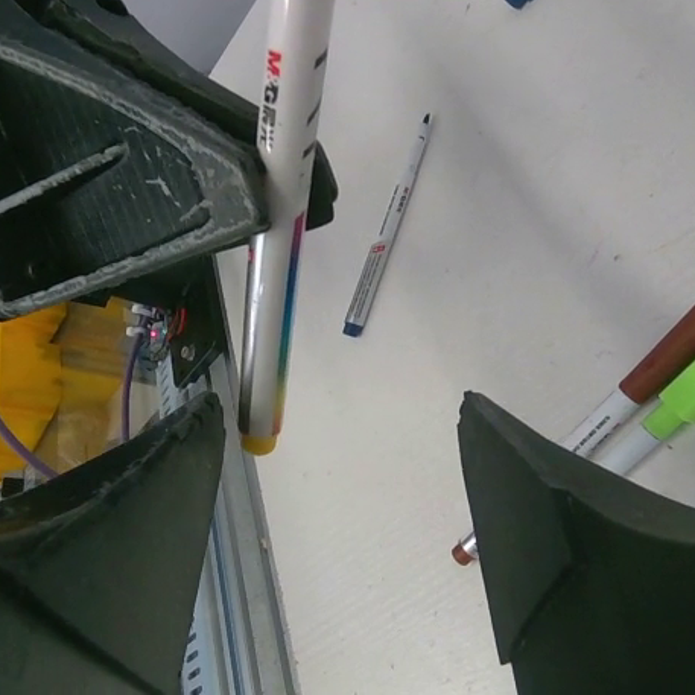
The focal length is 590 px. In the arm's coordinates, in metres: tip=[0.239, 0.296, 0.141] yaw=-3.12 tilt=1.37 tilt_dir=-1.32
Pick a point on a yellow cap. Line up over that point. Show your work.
Yellow cap: pixel (256, 444)
Spot straight below the gripper: (341, 404)
Offset right in the picture ~ -0.008 m
Offset up in the picture ~ -0.012 m
Picture right, in the arm's axes = (cos(yaw), sin(yaw)) = (cos(-3.12), sin(-3.12)) = (-1.000, -0.022)
Picture up, in the arm's axes = (-sin(yaw), cos(yaw)) = (0.022, -1.000)
Move = offset right * picture right + offset up * picture up = -0.008 * (-1.000, -0.022) + (-0.012) * (0.022, -1.000) = (0.008, 0.012) m
New position = tip + move = (0.239, 0.296) + (0.008, 0.012) = (0.247, 0.308) m
Distance to move = sqrt(0.008**2 + 0.012**2) = 0.014 m
Lined up before the move (within 0.02 m)? 0.014 < 0.02, so yes
